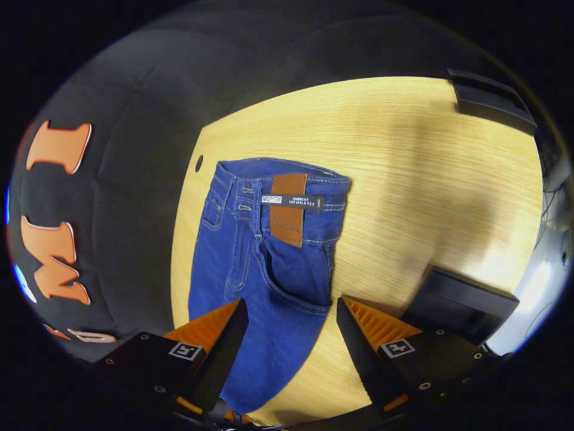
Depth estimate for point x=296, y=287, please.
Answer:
16.0 centimetres.
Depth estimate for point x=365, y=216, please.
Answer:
13.8 centimetres.
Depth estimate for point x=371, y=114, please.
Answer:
14.2 centimetres.
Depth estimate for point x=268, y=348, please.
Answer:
16.9 centimetres.
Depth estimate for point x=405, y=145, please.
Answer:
11.9 centimetres.
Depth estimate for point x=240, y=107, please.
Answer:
59.8 centimetres.
